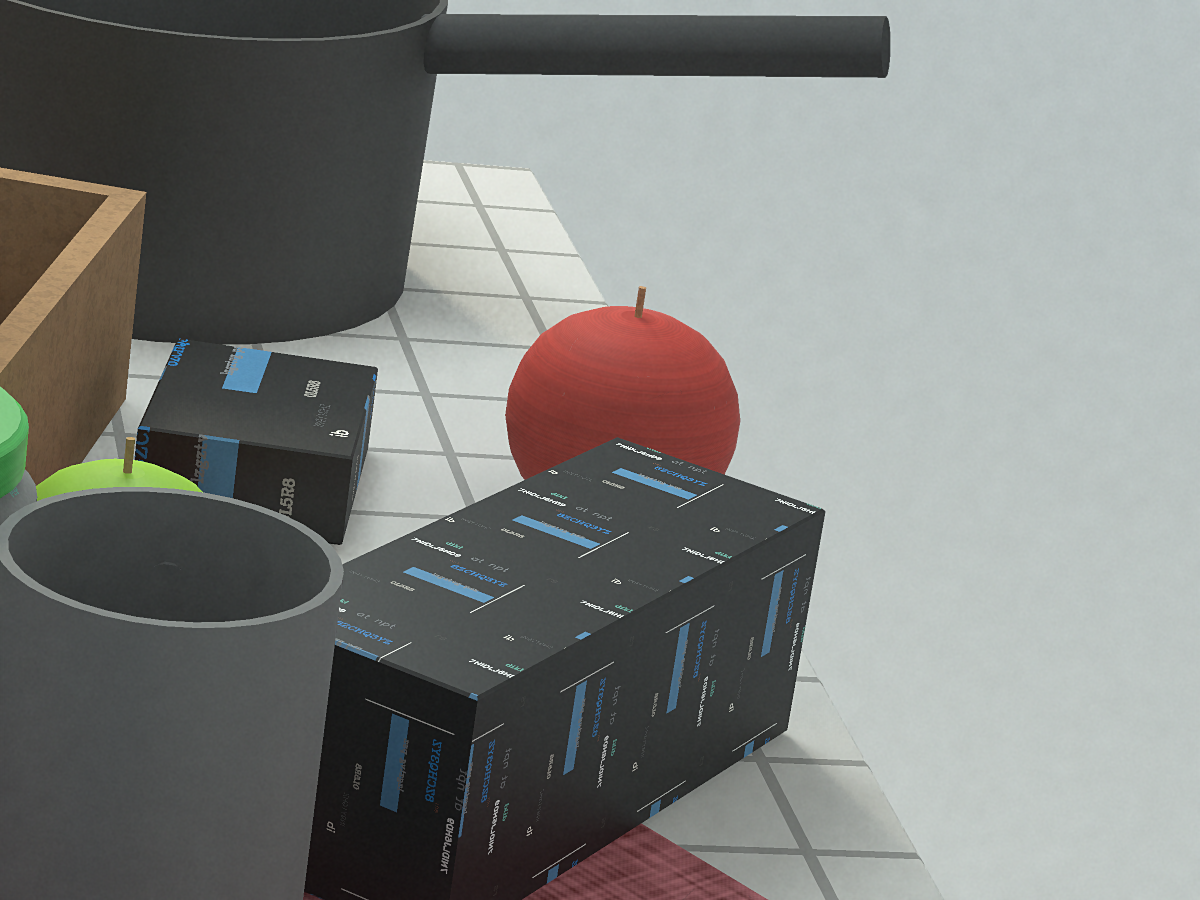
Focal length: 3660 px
Can you tell how far the box at pixel 263,429 is from the camera? (Unit: metres) Leave out the unit.

1.17

From the camera, how far is the mug at pixel 161,705? (Unit: metres) Leave out the unit.

0.82

Tell me the distance from the viewpoint to the surface at 1032,378. (Unit: metres) Leave out the unit.

3.37

Out of the surface at 1094,627 and the surface at 661,300, which is closer in?

surface at 1094,627

